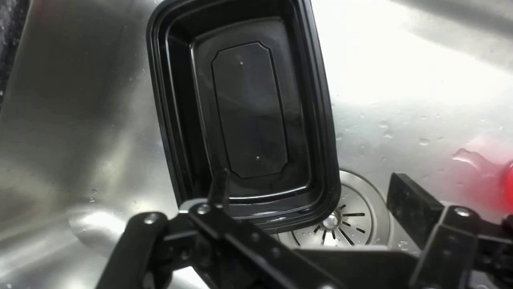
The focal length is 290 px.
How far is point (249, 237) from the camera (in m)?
0.091
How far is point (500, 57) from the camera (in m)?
0.246
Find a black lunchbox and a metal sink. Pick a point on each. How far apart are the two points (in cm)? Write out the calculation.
Black lunchbox: at (252, 112), depth ≈ 29.2 cm
Metal sink: at (408, 92), depth ≈ 26.3 cm
Gap across the image ≈ 14.1 cm
Depth gap = 29.2 - 26.3 = 2.9 cm
Distance = √(gap across the image² + depth gap²) = √(14.1² + 2.9²) = 14.4 cm
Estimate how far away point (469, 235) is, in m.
0.094
